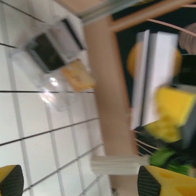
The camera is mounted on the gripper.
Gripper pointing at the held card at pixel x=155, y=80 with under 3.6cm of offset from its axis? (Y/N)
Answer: N
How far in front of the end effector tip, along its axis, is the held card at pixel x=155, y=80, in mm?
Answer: The along-axis distance from the fingertips to the held card at pixel x=155, y=80 works out to 99mm.
